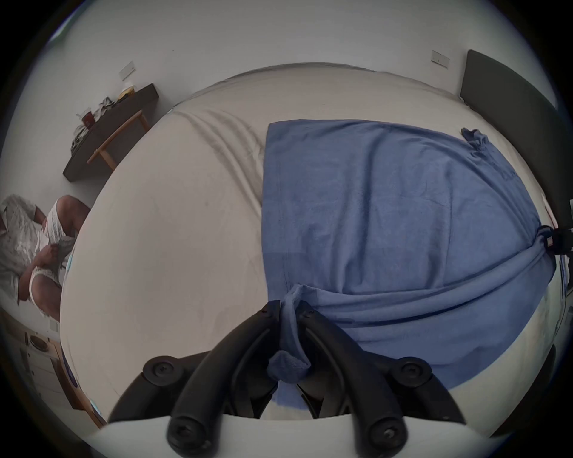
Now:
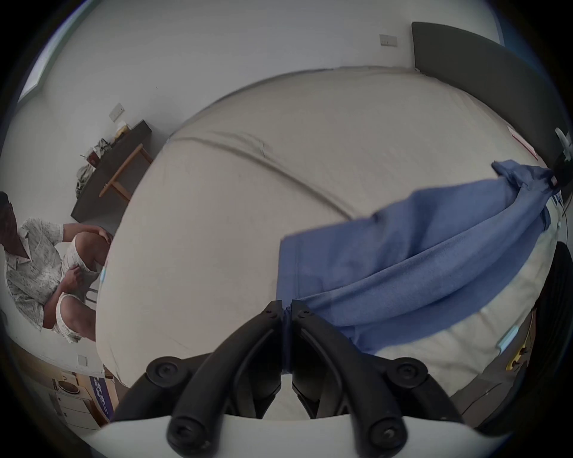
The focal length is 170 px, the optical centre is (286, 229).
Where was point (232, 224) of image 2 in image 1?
[174, 299]
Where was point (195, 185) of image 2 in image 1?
[155, 193]
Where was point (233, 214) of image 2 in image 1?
[179, 280]
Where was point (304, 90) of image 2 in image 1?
[338, 85]
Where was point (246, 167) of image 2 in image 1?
[220, 188]
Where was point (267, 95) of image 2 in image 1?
[291, 80]
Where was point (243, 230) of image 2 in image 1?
[186, 320]
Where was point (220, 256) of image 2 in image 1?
[156, 342]
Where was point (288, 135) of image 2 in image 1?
[301, 145]
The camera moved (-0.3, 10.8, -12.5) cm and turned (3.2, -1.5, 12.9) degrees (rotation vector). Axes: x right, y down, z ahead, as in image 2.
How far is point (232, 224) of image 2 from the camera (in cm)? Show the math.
Match in image 1: (174, 299)
Lens distortion: too large to triangulate
Estimated depth ≈ 25.8 cm
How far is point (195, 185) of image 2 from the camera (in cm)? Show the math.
Match in image 1: (155, 193)
Lens distortion: too large to triangulate
Estimated depth ≈ 36.1 cm
